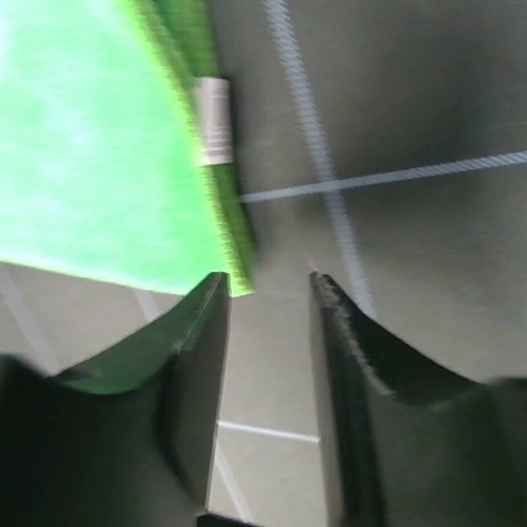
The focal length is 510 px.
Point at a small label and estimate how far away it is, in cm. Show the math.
Location: (213, 89)
Edge pixels: (211, 78), (216, 164)
Apparent size = √((216 - 211)² + (164 - 78)²) = 86 px
True size ≈ 2.6 cm
Depth = focal length × true size / apparent size = 510 × 2.6 / 86 = 15.4 cm
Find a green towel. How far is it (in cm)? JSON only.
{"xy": [36, 47], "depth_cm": 16.8}
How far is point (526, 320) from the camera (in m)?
0.142
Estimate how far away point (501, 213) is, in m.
0.132
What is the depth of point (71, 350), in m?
0.278
